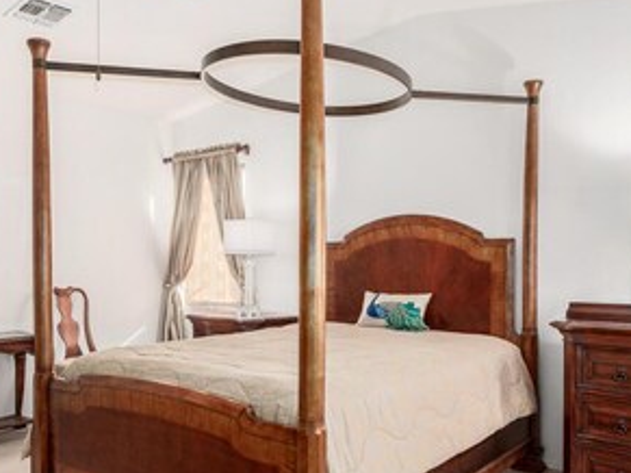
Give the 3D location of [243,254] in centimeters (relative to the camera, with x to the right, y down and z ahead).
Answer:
(-61, 16, 533)

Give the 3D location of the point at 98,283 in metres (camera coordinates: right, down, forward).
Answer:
(-1.91, 0.41, 5.47)

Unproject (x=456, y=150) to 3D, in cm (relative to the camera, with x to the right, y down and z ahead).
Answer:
(96, -59, 452)

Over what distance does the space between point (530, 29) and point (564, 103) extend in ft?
1.84

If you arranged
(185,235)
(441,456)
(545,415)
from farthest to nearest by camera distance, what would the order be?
1. (185,235)
2. (545,415)
3. (441,456)

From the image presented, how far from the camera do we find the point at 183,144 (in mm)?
6116

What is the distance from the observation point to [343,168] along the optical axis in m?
5.05

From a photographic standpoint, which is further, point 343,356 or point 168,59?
point 168,59

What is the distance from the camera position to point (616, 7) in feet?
13.0

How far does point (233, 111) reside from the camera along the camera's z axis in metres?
5.79

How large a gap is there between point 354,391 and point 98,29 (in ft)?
10.5

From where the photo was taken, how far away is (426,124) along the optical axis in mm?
4667

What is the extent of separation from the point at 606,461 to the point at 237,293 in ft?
10.9

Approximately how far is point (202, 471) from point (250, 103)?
1.98m

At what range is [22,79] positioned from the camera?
480 centimetres

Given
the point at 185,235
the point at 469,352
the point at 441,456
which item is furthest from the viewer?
the point at 185,235

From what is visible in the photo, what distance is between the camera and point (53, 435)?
9.63 feet

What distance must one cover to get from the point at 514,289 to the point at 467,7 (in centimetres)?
196

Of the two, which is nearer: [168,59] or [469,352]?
[469,352]

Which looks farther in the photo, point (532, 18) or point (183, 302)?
point (183, 302)

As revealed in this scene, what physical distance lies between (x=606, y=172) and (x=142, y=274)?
13.0 ft

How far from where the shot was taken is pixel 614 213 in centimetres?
389

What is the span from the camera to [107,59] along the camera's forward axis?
4787 mm
